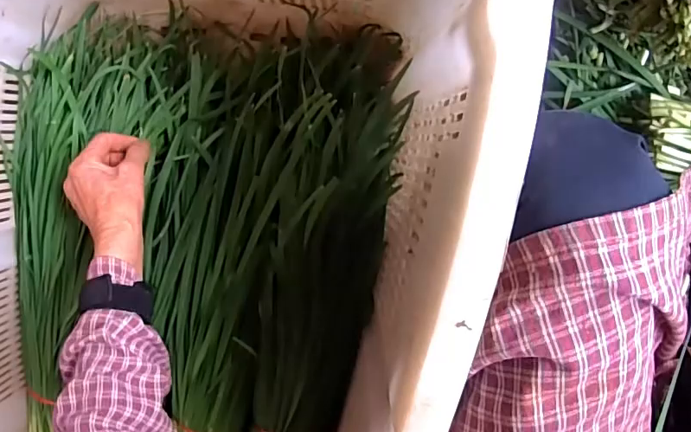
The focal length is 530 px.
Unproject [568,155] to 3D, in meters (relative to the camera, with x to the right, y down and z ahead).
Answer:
(0.100, -0.029, 0.223)

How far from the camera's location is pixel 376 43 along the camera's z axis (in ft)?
1.79

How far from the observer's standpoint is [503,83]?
0.22 m

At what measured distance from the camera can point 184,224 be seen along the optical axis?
520 mm

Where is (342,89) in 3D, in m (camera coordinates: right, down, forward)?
(-0.001, -0.127, 0.523)

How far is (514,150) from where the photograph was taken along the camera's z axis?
0.23 meters

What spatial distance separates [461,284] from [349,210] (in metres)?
0.26

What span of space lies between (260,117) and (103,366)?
27.1 cm

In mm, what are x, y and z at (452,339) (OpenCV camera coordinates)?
(50, 55, 235)

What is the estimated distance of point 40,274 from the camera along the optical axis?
19.92 inches

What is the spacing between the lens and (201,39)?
54.9 centimetres

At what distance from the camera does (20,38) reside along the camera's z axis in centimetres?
46.0

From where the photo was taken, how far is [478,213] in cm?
22.9

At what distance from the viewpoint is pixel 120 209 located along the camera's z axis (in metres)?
0.41
